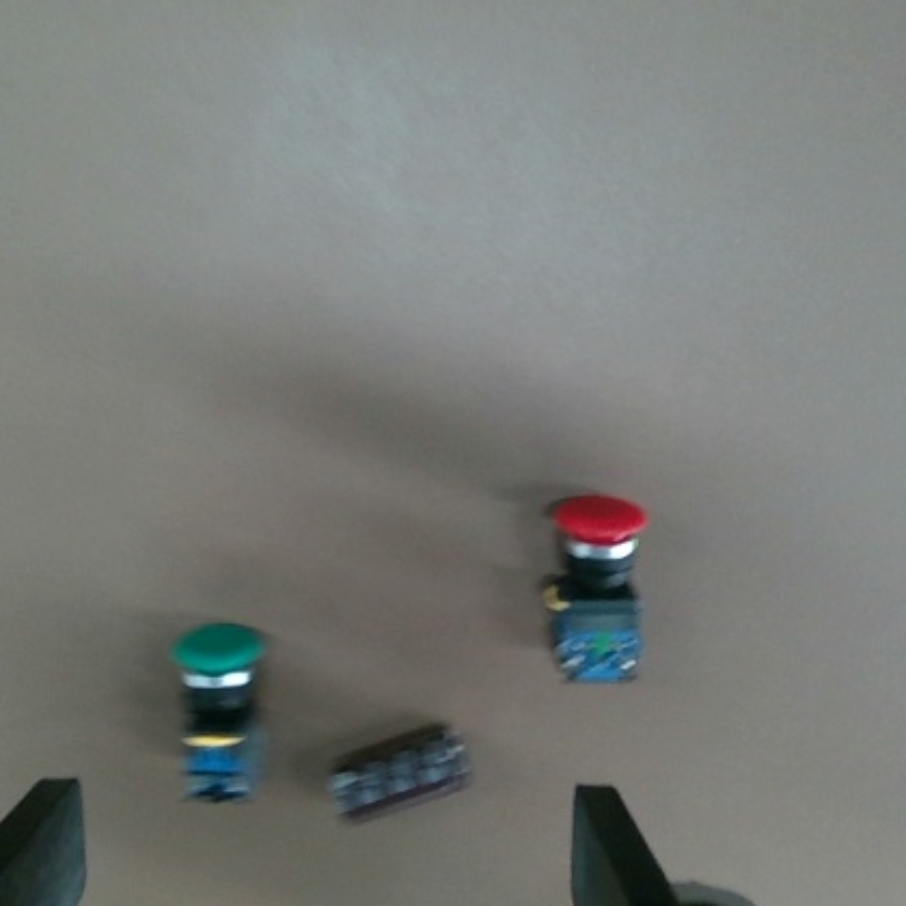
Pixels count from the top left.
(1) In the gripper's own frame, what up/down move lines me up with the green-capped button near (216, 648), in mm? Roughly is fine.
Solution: down by 34 mm
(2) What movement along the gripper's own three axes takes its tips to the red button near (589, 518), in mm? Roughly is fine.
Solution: right by 99 mm; up by 29 mm; forward by 204 mm
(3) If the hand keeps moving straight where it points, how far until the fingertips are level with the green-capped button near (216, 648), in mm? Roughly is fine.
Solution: 220 mm
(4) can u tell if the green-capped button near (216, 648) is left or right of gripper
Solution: left
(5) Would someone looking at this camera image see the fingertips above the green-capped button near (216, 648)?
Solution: no
